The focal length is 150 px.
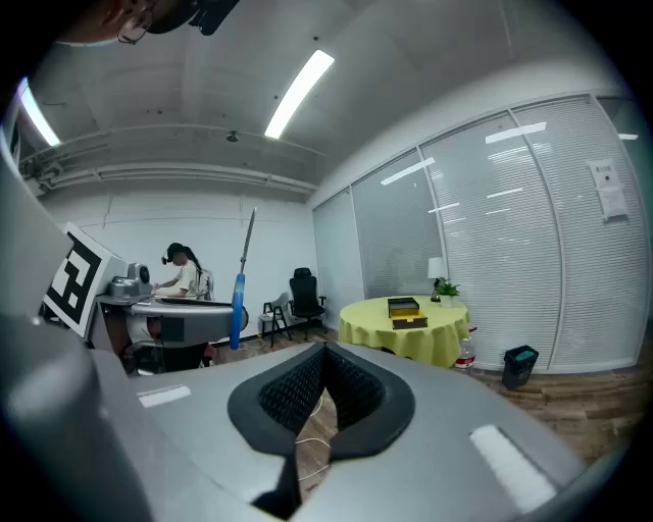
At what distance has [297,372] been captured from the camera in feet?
0.253

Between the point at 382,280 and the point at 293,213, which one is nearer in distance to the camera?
the point at 382,280

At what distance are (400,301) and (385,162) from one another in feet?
5.569

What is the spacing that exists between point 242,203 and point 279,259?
1.235 m

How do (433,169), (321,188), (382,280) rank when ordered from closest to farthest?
(433,169) < (382,280) < (321,188)

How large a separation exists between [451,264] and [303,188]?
2.687m

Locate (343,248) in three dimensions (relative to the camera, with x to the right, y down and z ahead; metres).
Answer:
(0.257, -0.216, 2.427)

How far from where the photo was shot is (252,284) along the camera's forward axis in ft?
8.073

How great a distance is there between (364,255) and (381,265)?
11.49 inches

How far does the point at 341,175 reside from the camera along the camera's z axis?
235.7cm

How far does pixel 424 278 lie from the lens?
1.468 m

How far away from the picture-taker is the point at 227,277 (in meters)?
2.247

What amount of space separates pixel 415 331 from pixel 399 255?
116.0 centimetres

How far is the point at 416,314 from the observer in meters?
0.902

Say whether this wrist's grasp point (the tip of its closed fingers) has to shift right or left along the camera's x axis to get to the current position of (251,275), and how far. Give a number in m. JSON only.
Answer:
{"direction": "left", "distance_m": 1.281}

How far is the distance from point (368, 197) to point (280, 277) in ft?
6.550

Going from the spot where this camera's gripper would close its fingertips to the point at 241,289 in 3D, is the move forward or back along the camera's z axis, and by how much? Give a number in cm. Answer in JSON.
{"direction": "forward", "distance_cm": 4.5}

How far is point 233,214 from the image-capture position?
238.5 centimetres

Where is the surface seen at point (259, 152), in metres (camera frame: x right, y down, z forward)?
(-1.296, -2.108, 2.463)

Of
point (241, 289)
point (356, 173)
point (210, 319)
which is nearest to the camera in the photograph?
point (210, 319)

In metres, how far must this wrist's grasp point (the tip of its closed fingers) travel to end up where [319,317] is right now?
3.087

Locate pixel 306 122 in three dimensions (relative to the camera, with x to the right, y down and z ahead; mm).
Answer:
(-336, -2283, 2012)

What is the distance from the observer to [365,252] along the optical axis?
2083 millimetres

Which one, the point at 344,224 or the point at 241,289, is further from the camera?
the point at 344,224

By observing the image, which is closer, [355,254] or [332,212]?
[355,254]

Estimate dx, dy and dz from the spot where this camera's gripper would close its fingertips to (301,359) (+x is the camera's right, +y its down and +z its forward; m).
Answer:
(-0.009, 0.009, -0.019)

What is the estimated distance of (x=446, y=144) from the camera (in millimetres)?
1121
